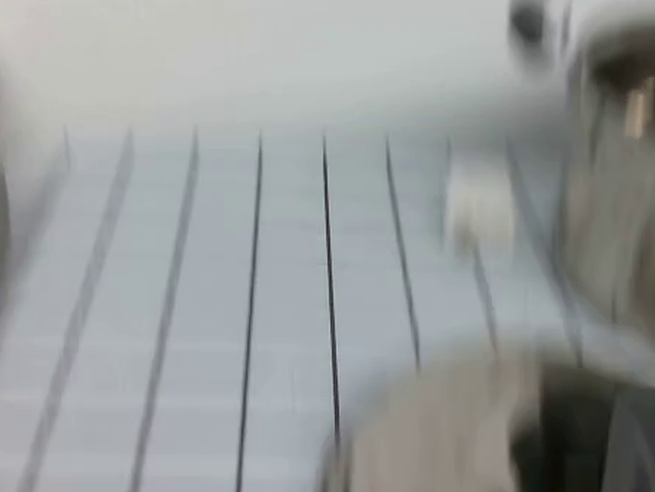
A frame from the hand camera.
1. what depth is pixel (179, 443) at
No need to be exact.
~45 centimeters
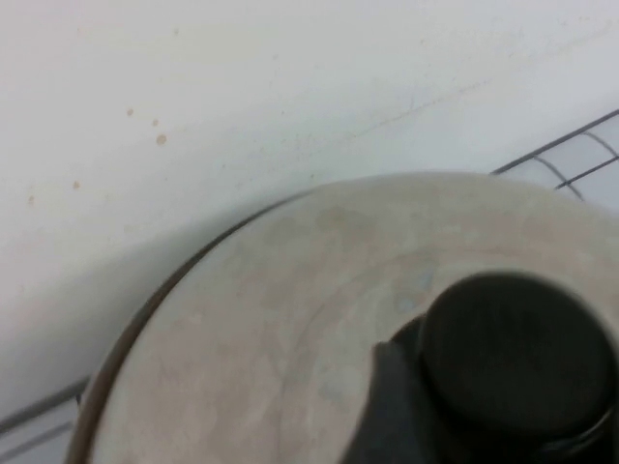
2. what depth is pixel (599, 136) at
No need to be exact.
~48 centimeters
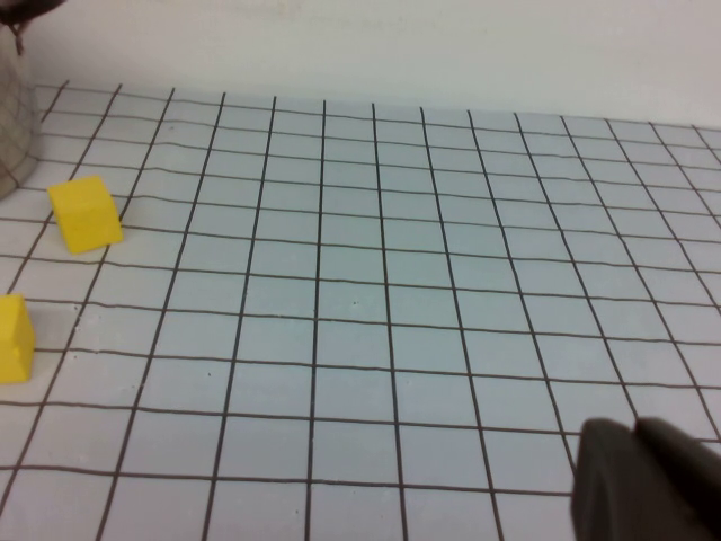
3. what depth is pixel (393, 163) at
No need to be exact.
~63 centimeters
